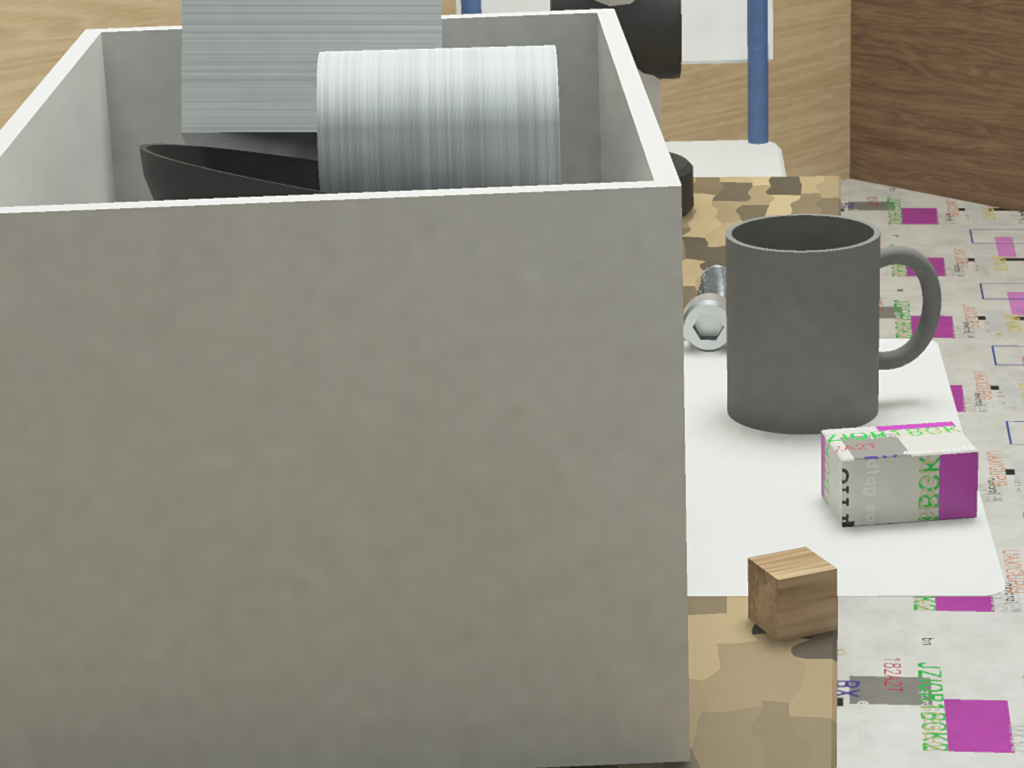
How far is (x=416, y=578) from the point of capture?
89.0 cm

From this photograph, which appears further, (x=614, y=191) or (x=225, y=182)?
(x=225, y=182)

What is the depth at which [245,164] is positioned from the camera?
110.0 cm

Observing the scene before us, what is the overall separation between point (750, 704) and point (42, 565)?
0.918 feet

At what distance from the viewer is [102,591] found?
0.889 m

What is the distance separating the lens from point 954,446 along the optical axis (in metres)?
1.135

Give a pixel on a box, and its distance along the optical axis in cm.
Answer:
(899, 474), 112.9 cm

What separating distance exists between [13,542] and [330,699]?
5.08 inches

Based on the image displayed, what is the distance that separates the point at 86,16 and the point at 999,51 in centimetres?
183.6

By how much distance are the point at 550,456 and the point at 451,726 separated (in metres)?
0.112

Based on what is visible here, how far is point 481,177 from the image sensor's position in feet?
3.207

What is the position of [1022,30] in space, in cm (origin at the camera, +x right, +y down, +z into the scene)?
(96.7, -67.0, 464.3)

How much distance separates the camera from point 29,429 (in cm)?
86.9

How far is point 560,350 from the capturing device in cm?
86.4

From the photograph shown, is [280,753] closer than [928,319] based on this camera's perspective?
Yes

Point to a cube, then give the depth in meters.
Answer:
(792, 593), 1.011 meters

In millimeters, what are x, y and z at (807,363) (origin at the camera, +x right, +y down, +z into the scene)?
(150, -10, 1248)

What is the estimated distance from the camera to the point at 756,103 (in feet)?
10.735

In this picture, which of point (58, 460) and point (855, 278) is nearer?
point (58, 460)
